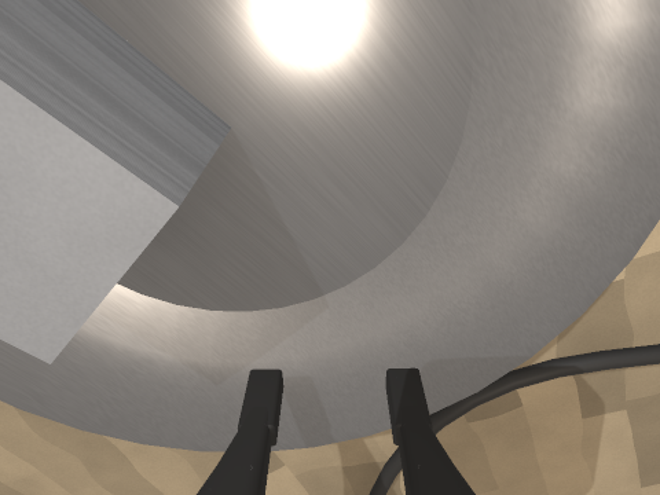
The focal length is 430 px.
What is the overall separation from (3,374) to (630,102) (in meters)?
0.184

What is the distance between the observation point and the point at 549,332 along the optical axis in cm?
12.4

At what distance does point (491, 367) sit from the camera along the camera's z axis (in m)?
0.131

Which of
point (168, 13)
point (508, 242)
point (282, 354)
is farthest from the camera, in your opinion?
point (282, 354)

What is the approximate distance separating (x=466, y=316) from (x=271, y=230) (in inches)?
2.50

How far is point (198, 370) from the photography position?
0.470ft

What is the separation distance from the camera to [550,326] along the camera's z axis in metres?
0.123

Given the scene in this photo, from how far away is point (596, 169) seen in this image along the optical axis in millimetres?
105

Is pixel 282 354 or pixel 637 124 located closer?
pixel 637 124

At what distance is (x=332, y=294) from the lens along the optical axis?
0.137m

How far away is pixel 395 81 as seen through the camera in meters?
0.105

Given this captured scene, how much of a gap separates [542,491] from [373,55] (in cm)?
20.8

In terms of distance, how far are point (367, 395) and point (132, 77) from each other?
11.2 centimetres

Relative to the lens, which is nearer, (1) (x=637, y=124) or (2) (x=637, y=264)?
(1) (x=637, y=124)

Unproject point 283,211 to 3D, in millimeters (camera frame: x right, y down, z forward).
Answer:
(-13, -10, 122)

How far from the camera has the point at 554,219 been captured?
0.371 feet

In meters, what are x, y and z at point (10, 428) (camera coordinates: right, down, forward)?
(-0.129, 0.073, 0.174)
